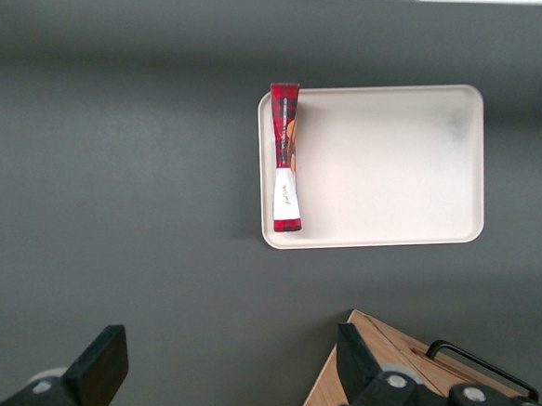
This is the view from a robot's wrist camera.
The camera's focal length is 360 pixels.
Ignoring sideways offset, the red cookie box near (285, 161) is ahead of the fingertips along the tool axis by 352 mm.
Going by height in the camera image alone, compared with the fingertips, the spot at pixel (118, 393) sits lower.
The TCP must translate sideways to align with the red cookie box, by 56 mm right.
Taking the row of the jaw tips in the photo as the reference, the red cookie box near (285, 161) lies above it.
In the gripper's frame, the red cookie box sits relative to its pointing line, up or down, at 65 mm up.
